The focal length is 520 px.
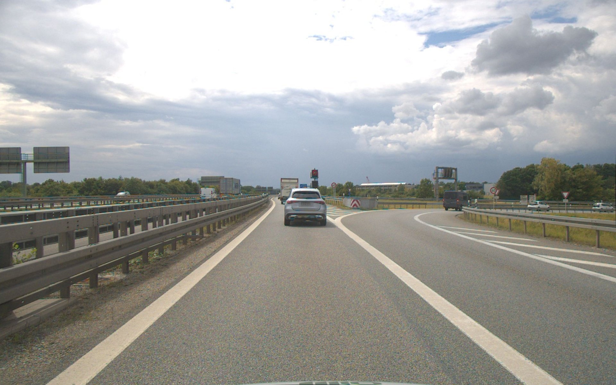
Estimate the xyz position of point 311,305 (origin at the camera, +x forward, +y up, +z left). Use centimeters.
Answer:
(689, -147, 2)

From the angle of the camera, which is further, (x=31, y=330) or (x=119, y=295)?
(x=119, y=295)

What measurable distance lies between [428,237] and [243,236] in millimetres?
6213

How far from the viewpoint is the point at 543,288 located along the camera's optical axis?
8395mm

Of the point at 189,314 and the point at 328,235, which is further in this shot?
the point at 328,235

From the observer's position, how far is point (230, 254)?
492 inches

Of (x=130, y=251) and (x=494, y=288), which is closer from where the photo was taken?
(x=494, y=288)

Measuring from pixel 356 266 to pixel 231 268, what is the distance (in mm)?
2541

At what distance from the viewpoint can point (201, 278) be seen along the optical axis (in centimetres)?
906

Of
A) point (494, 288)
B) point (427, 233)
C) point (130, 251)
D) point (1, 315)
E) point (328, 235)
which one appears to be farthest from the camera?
point (427, 233)

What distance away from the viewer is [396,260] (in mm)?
11388

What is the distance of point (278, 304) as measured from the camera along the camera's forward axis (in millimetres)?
7046

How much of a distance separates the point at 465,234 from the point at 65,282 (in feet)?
48.7

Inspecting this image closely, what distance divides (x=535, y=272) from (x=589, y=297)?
231 centimetres

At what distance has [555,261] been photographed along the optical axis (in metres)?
11.6

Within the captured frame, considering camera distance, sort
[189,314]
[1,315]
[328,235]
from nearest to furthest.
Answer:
1. [1,315]
2. [189,314]
3. [328,235]

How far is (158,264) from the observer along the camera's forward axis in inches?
435

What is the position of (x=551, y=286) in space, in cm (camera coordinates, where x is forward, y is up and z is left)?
(845, -151, -389)

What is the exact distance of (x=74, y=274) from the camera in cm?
674

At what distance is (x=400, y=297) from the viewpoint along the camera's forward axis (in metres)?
7.51

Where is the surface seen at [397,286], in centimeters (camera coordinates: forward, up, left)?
(846, -150, -139)

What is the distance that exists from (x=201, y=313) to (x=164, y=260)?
225 inches

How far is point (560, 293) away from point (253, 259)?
20.4ft
